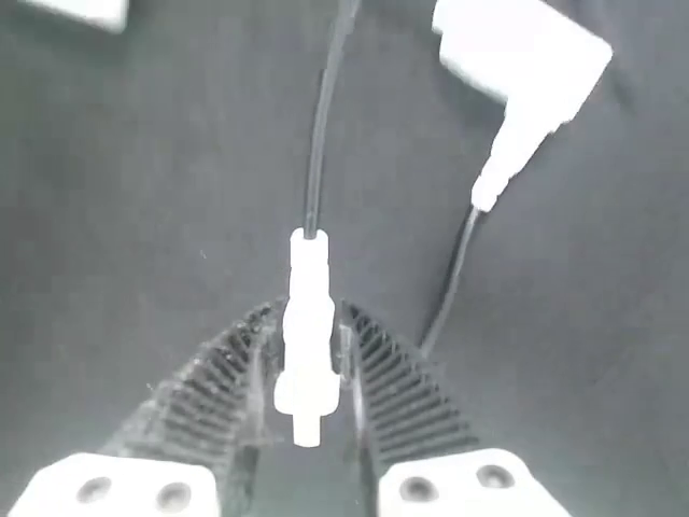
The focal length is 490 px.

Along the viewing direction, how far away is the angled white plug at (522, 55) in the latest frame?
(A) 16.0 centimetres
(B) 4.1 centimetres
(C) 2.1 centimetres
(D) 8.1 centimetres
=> (A)
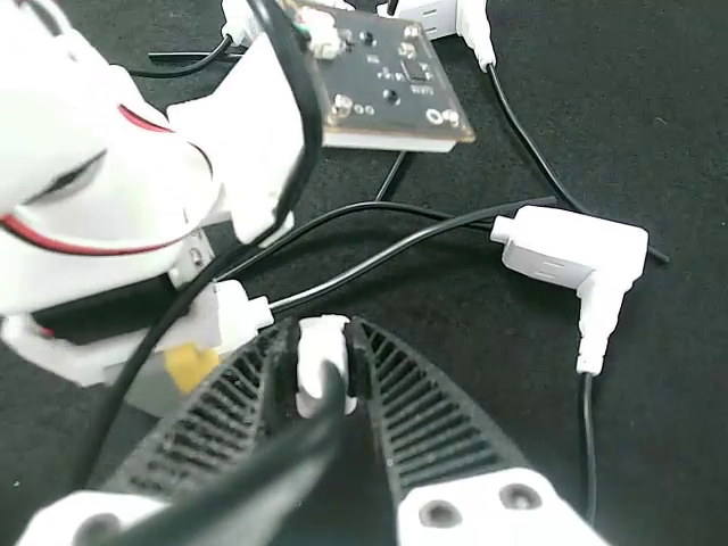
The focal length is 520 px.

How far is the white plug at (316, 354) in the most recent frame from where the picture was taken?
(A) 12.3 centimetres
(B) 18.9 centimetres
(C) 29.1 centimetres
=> (A)
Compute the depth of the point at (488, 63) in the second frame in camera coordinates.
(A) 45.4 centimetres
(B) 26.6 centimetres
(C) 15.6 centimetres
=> (B)
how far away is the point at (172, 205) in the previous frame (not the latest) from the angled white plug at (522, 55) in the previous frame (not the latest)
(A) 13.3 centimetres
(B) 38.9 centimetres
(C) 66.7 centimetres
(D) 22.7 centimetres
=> (A)
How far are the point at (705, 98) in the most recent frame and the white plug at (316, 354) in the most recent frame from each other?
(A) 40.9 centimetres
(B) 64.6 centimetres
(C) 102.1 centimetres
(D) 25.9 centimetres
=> (D)
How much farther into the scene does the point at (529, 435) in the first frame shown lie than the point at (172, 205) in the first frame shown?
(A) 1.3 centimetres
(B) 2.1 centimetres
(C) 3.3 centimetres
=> (C)
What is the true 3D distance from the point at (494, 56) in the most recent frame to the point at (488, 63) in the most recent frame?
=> 0.5 centimetres.
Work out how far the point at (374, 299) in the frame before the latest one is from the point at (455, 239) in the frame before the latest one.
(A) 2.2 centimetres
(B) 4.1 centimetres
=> (B)
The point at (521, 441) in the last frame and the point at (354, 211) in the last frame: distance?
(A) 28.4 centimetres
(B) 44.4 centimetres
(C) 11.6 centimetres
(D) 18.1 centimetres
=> (C)
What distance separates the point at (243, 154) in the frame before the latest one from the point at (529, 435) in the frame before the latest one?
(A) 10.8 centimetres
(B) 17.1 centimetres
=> (B)
